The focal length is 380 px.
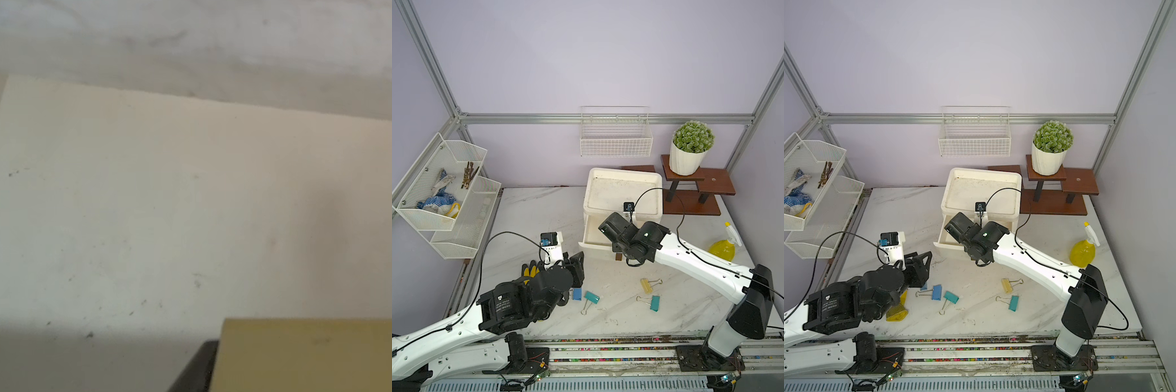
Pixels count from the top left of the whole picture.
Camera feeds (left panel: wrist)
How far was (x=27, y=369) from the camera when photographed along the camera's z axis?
0.163 meters

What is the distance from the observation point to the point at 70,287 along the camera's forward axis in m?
0.162

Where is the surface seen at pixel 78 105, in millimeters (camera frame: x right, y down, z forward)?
(-43, -35, 171)

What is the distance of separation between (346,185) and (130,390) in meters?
0.099

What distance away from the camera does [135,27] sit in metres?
0.073

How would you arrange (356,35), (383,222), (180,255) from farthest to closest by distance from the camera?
(180,255) → (383,222) → (356,35)

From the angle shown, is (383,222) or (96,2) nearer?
(96,2)

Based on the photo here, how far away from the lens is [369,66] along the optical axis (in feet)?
0.198

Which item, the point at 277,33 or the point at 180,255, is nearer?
the point at 277,33

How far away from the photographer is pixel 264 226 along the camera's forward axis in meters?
0.145

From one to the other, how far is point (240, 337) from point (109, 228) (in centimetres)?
8.7

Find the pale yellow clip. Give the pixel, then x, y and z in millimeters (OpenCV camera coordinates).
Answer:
(332, 374), at (27, 34, 76)

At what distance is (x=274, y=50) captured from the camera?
6.5cm

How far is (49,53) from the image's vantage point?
0.271ft

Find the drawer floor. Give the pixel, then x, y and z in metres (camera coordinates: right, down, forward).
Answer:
[202,222], at (0.004, 0.009, 0.152)

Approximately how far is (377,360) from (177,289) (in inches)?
3.44

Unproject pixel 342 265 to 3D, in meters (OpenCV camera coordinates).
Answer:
(0.053, 0.025, 0.134)

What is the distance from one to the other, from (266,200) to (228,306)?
1.47 inches

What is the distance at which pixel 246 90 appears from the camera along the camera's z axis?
7.6 cm
